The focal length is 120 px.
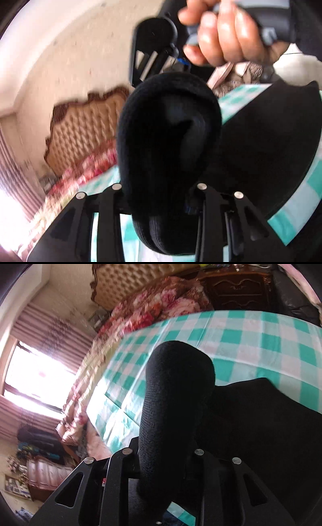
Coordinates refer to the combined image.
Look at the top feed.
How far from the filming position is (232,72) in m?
0.687

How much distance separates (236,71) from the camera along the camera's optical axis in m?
0.677

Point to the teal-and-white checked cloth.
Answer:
(297, 213)

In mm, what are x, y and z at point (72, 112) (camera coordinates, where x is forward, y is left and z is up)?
(1387, 1202, 279)

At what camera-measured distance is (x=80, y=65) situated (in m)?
1.284

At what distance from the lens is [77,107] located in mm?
1376

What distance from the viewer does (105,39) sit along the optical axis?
47.55 inches

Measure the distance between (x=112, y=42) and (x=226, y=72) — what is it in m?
1.466

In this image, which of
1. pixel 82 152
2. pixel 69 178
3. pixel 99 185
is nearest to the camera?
pixel 99 185

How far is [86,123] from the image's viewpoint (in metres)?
1.450

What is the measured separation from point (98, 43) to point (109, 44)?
0.532 ft

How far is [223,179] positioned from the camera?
160 mm

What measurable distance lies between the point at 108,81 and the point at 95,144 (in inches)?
33.92

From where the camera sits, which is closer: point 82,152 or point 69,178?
point 69,178

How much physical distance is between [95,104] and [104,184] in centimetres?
124.5

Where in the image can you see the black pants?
(169, 140)

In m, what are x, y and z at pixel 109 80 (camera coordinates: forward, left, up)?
(1.403, 0.656, 0.671)

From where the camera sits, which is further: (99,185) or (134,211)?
(99,185)

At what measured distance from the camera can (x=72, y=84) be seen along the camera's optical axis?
4.397 feet
